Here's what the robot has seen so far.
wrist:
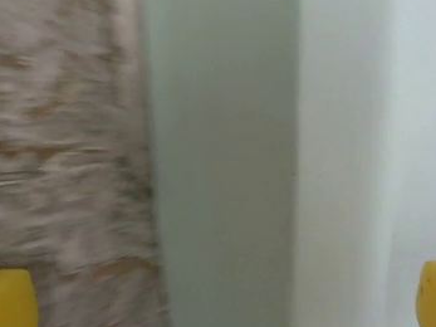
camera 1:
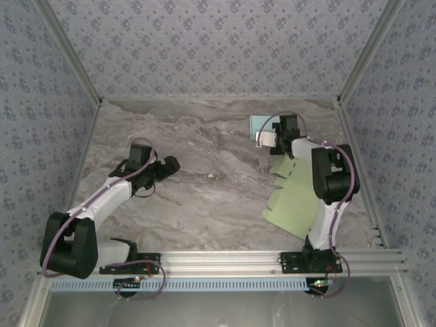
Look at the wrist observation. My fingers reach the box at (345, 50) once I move 0.8 inches to the right, 1.7 inches up and 0.4 inches forward.
